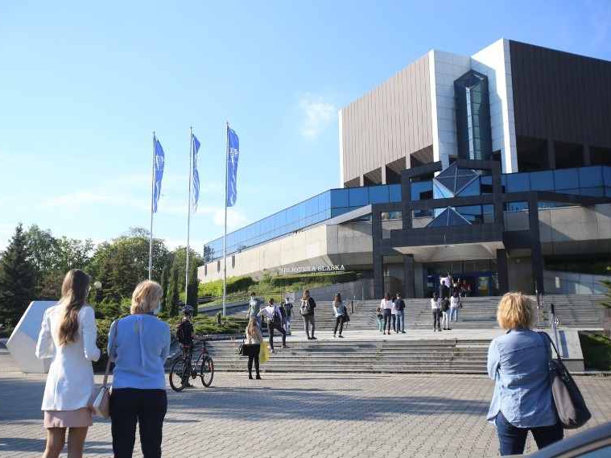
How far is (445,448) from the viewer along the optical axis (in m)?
6.52

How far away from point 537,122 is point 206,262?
4666 centimetres

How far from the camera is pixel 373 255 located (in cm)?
4033

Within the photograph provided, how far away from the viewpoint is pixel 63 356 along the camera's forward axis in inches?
156

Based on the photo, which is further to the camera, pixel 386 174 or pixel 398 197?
pixel 386 174

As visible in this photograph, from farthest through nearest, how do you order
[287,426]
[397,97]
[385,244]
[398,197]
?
[397,97]
[398,197]
[385,244]
[287,426]

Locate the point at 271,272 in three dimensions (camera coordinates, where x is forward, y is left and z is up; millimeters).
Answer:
(55565, 3394, -4361)

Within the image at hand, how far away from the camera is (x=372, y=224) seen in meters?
41.8

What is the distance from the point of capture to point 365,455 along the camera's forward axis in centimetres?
620

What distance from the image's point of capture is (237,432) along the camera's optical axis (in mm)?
7583

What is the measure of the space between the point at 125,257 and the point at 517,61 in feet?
139

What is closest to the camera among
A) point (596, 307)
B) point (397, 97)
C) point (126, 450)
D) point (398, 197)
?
point (126, 450)

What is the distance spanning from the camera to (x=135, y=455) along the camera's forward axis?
6548 millimetres

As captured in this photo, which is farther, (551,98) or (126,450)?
(551,98)

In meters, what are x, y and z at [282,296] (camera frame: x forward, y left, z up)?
(38.26, 1.56, -4.67)

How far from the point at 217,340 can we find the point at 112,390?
18.1m

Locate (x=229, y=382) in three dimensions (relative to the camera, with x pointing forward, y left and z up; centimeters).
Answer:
(1406, 194, -391)

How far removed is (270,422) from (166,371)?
9437mm

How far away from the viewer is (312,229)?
50.0 metres

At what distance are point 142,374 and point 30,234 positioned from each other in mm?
82448

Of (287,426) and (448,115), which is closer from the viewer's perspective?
(287,426)

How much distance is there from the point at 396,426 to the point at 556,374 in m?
4.49

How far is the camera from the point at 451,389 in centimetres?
1198
